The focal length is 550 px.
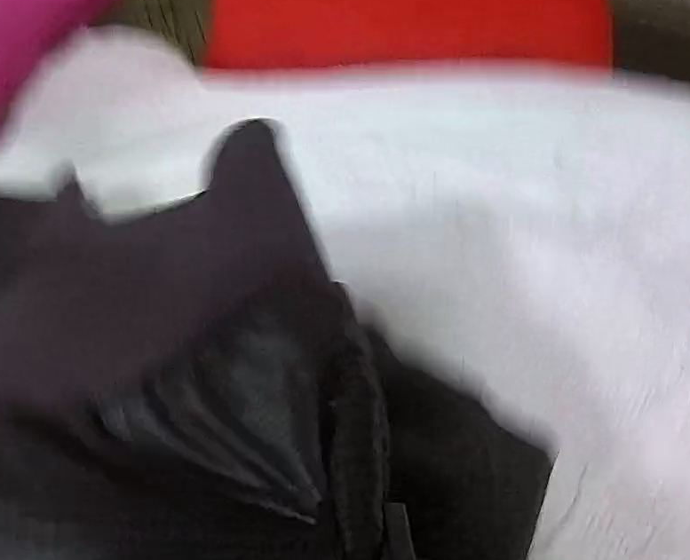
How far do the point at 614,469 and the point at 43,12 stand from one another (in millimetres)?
541

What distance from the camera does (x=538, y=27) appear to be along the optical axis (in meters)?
0.43

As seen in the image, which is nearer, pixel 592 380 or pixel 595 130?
pixel 592 380

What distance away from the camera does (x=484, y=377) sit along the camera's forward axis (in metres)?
0.21

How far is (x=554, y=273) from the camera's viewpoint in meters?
0.24

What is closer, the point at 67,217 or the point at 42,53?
the point at 67,217

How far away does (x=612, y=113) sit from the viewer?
1.195 ft

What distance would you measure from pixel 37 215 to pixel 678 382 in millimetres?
356

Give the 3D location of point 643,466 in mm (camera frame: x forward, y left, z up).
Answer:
(168, -108, -63)

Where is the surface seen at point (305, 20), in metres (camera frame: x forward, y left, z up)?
(0.474, 0.037, 0.245)

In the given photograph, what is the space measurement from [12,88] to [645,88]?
1.676 feet

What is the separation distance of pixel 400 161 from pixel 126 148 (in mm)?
201

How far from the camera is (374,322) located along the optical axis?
235 millimetres

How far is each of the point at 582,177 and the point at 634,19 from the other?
43.6cm

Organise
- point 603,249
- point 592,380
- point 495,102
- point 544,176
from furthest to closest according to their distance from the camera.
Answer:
1. point 495,102
2. point 544,176
3. point 603,249
4. point 592,380

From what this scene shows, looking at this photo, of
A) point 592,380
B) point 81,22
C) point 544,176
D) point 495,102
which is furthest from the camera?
point 81,22

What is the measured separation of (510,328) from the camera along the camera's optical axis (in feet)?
0.73

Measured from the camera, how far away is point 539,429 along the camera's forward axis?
0.607 ft

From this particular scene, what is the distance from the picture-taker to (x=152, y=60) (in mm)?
451

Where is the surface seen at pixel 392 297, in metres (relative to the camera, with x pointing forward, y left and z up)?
(0.245, -0.021, -0.008)

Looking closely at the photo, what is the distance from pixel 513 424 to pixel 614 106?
304mm

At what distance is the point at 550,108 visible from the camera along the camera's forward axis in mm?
370

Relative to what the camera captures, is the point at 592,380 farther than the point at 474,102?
No
